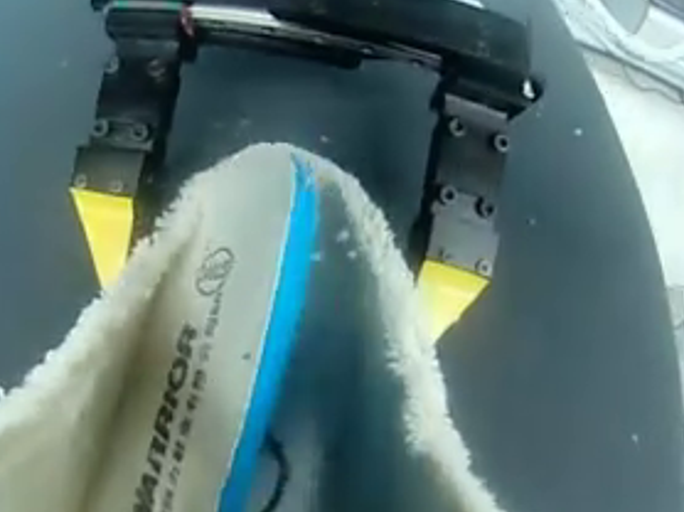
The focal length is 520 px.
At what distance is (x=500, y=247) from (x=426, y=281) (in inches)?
2.77

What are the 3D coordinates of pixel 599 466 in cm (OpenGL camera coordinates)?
(10.1, -6.8, -16.7)

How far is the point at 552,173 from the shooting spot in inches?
8.77

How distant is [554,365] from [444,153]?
9.0cm

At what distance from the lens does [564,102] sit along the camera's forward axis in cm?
25.0

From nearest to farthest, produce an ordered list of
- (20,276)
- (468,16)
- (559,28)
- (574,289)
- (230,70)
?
(468,16) → (20,276) → (574,289) → (230,70) → (559,28)

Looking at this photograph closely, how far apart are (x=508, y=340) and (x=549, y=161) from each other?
9.4 cm

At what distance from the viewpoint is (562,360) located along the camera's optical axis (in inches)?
7.17

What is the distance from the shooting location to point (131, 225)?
5.37 inches

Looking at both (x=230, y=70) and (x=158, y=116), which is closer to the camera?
(x=158, y=116)

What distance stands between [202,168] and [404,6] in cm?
10.0

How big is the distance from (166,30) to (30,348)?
0.379 feet

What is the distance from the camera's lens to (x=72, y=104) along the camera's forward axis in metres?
0.204

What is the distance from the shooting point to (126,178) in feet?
0.446

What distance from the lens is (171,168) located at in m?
0.192

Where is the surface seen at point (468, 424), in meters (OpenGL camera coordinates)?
(0.044, -0.053, -0.165)

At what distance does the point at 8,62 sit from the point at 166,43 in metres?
0.140

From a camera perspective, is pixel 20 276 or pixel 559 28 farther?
pixel 559 28

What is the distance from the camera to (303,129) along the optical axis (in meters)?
0.209

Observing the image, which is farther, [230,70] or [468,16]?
[230,70]

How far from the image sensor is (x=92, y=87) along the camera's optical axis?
0.210m

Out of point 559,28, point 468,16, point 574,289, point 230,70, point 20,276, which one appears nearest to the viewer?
point 468,16

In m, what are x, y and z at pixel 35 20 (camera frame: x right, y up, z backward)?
(-0.152, 0.142, -0.233)
